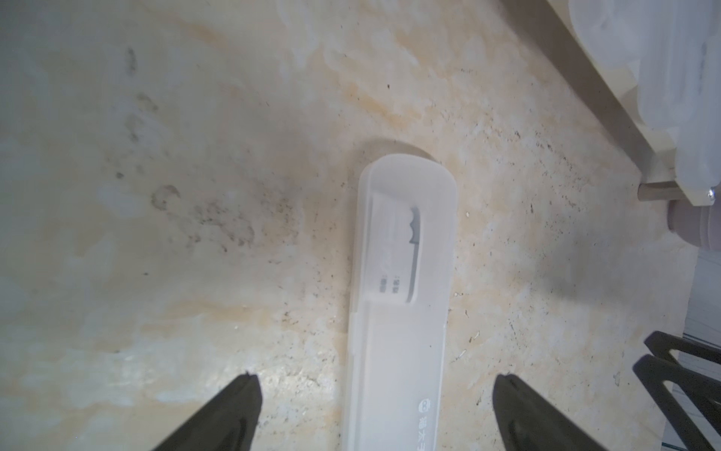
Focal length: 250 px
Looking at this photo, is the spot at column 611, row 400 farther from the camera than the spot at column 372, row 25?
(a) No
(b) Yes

(b) Yes

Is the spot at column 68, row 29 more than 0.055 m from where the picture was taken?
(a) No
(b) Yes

(b) Yes

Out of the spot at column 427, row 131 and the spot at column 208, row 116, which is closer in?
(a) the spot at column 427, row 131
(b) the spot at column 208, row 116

(b) the spot at column 208, row 116

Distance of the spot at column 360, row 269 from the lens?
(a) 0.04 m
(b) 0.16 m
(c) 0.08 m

(b) 0.16 m

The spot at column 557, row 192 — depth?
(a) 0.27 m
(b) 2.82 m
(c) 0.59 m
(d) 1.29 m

(a) 0.27 m

